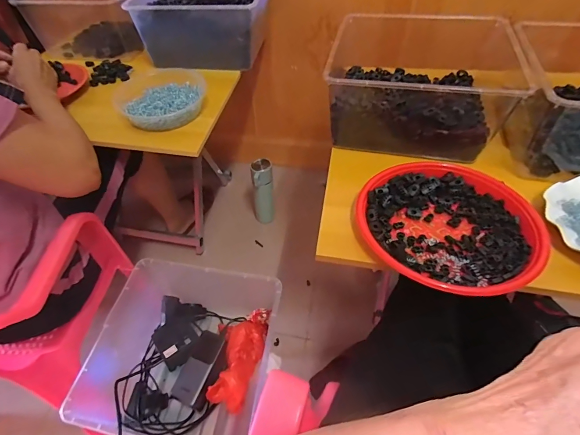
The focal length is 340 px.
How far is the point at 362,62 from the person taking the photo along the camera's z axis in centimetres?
101.9

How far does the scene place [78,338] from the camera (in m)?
0.649

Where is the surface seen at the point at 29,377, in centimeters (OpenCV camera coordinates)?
(-46.8, 28.7, 56.5)

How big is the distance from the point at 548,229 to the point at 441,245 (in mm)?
147

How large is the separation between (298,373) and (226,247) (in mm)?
464

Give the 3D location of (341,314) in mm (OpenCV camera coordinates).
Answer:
(147, 288, 1034)

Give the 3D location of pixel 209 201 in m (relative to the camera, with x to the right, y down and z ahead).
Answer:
(-0.297, -0.058, 1.219)

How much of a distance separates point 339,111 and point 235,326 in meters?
0.456

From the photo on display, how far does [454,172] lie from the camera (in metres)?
0.580

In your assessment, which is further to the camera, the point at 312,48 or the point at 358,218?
the point at 312,48

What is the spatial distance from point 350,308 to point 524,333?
489 millimetres

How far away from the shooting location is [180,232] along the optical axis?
110.2 centimetres

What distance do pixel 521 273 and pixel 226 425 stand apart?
0.530 m

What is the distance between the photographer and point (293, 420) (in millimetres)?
366

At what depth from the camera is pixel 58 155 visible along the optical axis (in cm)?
43.6

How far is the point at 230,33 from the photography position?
29.51 inches

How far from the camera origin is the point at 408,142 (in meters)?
0.627

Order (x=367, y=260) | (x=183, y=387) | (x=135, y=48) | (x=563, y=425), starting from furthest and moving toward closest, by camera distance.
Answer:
(x=135, y=48) > (x=183, y=387) > (x=367, y=260) > (x=563, y=425)

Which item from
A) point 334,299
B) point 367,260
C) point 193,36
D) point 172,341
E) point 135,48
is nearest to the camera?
point 367,260

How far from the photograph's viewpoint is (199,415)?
0.621 m

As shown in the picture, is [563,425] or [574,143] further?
[574,143]

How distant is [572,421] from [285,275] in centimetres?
90.6

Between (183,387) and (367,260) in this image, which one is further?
(183,387)
